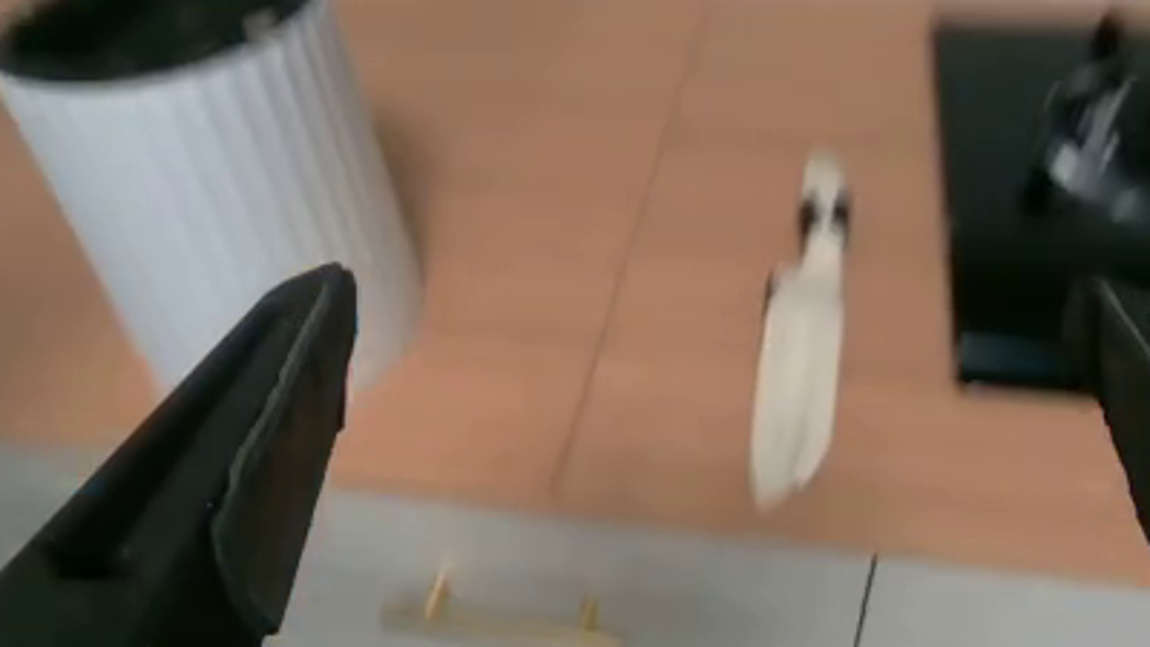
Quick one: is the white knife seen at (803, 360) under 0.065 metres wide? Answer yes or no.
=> yes
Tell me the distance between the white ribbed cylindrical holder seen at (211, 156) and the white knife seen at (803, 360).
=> around 0.301 metres
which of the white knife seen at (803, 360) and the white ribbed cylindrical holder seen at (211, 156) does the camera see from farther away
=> the white knife
